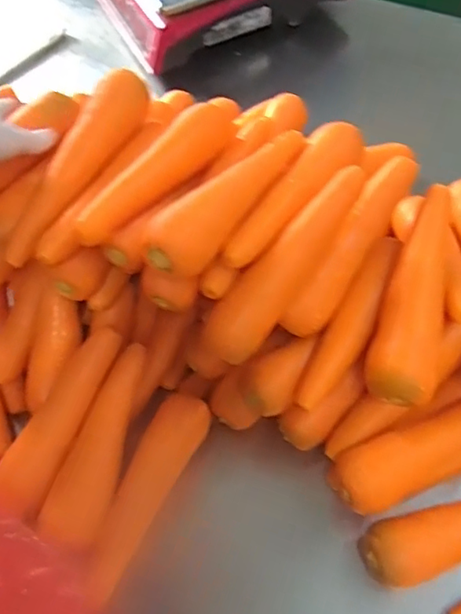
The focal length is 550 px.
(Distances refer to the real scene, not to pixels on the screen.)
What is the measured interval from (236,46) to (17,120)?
0.424 m

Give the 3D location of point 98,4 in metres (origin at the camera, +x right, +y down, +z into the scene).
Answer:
(-0.207, -0.476, 0.882)

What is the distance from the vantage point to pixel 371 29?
832 millimetres

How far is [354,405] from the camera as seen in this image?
0.457m

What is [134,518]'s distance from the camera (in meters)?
0.464

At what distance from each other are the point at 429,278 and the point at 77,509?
1.118 feet

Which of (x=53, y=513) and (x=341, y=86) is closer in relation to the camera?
(x=53, y=513)

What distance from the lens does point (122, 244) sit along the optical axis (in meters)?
0.440

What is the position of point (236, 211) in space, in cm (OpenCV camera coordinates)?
(0.5, -7.1, 41.3)

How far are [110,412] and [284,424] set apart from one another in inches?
5.89

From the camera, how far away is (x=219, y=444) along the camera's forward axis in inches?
20.18

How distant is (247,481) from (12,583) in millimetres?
202

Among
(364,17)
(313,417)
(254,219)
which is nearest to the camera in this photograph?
(254,219)

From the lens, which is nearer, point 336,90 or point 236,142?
point 236,142

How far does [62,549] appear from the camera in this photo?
17.60 inches

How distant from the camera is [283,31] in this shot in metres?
0.805

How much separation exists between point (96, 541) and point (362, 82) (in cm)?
75.6

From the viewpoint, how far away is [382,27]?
82.9cm

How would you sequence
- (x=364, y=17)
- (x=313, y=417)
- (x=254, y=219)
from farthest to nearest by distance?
(x=364, y=17) > (x=313, y=417) > (x=254, y=219)

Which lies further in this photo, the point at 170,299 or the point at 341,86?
the point at 341,86

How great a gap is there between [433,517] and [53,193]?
389mm

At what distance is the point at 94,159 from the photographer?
457mm

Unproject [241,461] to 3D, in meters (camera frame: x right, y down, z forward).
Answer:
(0.010, 0.141, 0.503)
